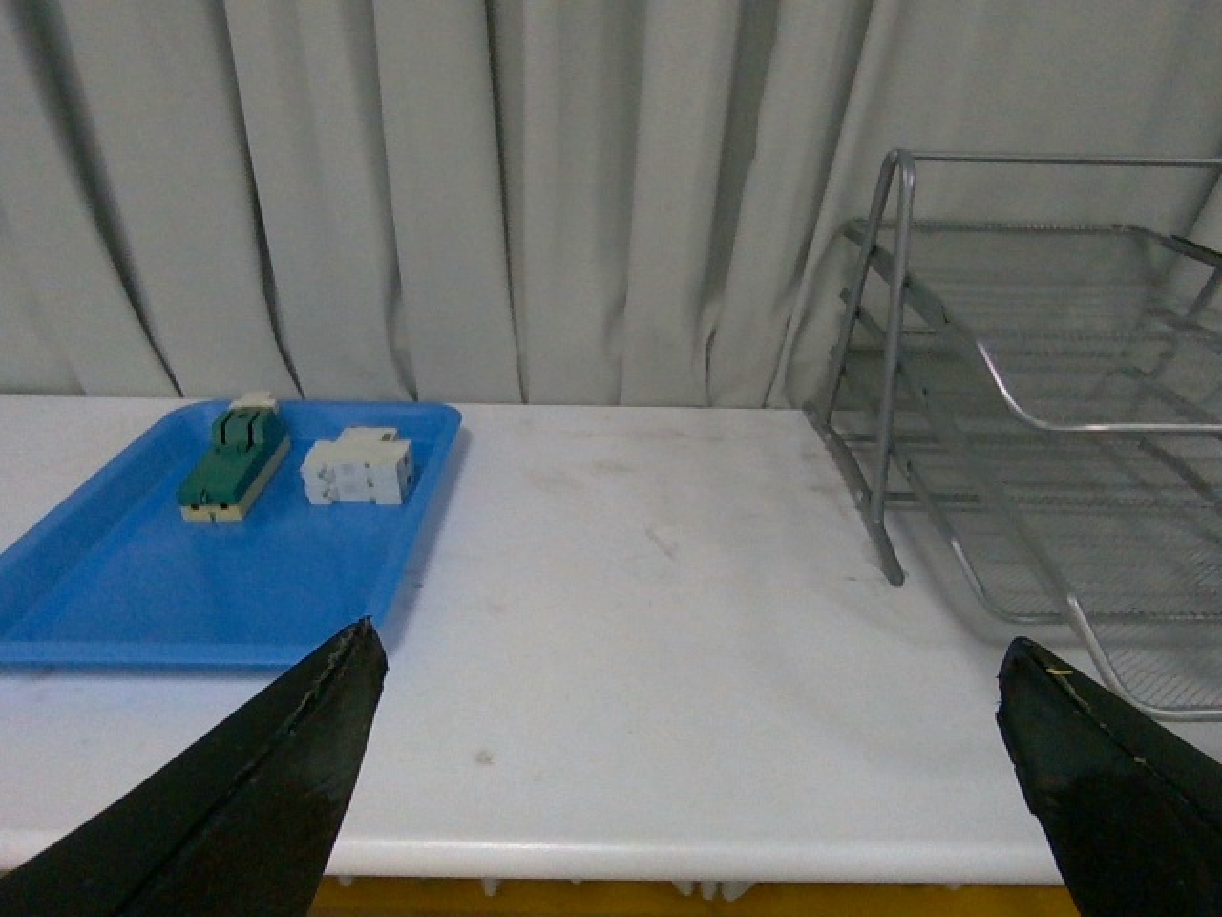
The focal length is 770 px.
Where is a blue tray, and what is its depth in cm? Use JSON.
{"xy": [113, 574], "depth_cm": 51.9}
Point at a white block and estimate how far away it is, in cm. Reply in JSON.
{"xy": [358, 469], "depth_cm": 57.9}
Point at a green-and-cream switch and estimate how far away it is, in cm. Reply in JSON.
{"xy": [233, 461], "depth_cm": 60.1}
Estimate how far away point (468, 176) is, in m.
0.616
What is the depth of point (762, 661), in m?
0.461
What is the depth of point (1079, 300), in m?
0.669
